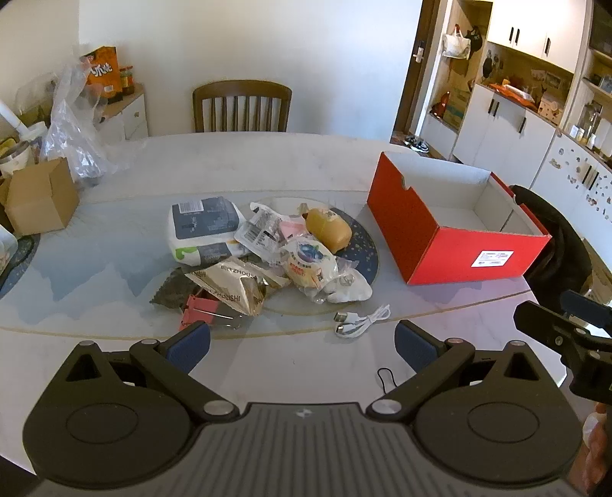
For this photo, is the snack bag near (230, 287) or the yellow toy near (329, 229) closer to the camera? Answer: The snack bag
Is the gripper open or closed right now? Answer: It's open
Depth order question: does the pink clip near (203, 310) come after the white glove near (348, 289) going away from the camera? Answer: No
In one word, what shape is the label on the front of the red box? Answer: Rectangular
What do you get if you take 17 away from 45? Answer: 28
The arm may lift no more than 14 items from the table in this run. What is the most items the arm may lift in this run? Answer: 14 items
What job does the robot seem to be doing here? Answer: It seems to be clearing the pile of packets and other items off the table, perhaps into the red box.
